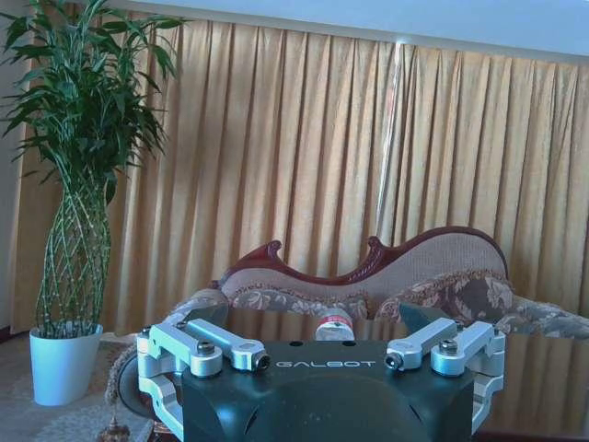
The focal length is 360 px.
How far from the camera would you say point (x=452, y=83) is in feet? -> Point (x=452, y=83) sits about 8.7 feet away.
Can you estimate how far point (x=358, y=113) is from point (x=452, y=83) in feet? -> Roughly 2.4 feet in a straight line.
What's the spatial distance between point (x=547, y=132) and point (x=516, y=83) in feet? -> Estimated: 1.4 feet.
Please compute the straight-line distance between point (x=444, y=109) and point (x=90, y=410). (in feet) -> approx 9.4 feet
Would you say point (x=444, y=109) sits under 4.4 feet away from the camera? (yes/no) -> no
